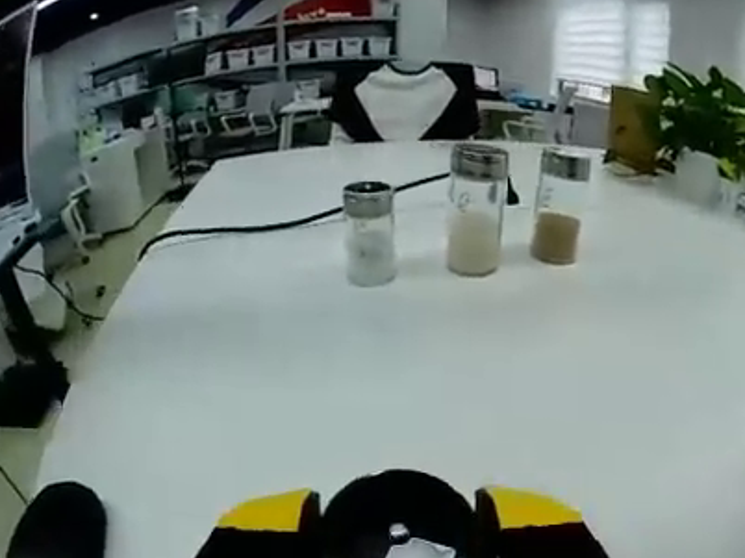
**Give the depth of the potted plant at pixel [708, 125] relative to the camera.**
about 62.8 centimeters

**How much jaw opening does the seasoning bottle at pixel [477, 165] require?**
about 4.6 centimeters

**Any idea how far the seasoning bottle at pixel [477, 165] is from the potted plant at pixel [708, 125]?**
about 81.0 centimeters

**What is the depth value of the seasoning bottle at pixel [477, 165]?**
about 31.7 centimeters

